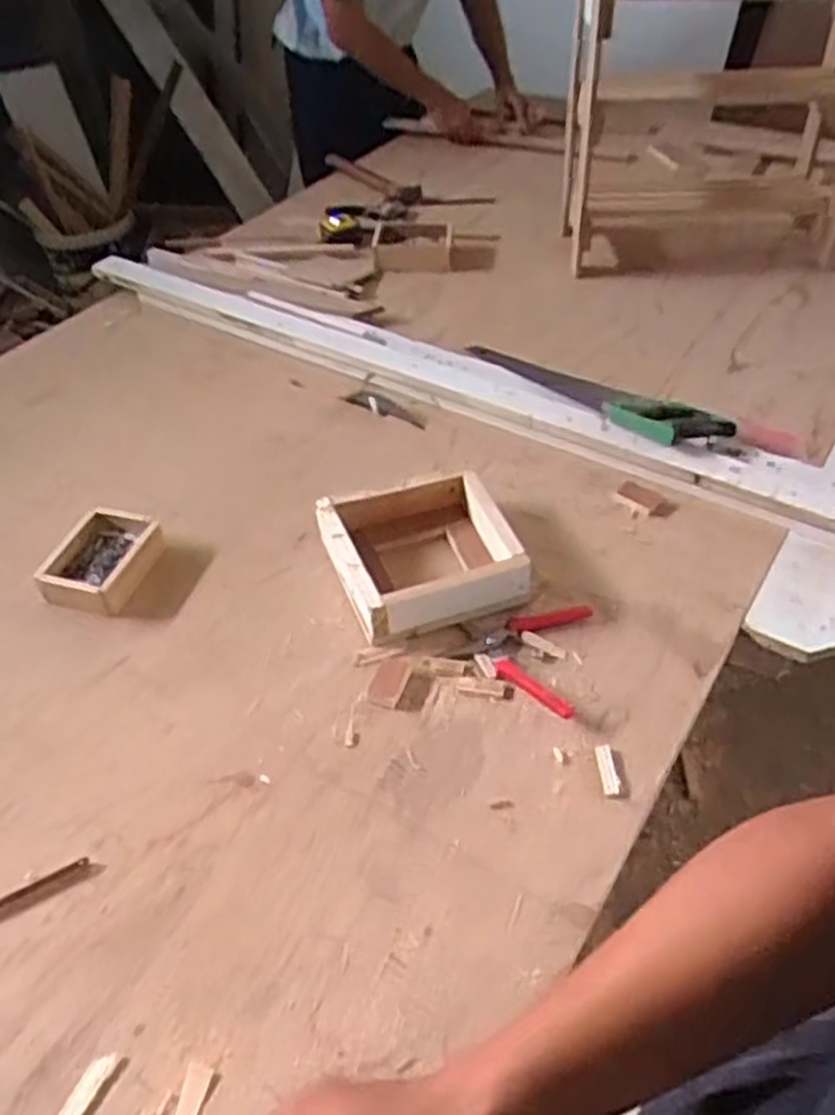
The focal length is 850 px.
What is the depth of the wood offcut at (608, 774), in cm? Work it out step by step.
Opposite edges: (602, 744), (615, 798)
Actual span: about 5.2 cm
Span in the image = sqrt((615 - 602)^2 + (798 - 744)^2) = 56 px
Distance from the camera = focal length * actual span / span in the image = 850 * 5.2 / 56 = 78.9 cm
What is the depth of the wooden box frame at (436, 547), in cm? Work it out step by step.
Opposite edges: (335, 575), (512, 527)
Actual span: about 21.1 cm
Span in the image = sqrt((512 - 335)^2 + (575 - 527)^2) = 183 px
Distance from the camera = focal length * actual span / span in the image = 850 * 21.1 / 183 = 98.0 cm
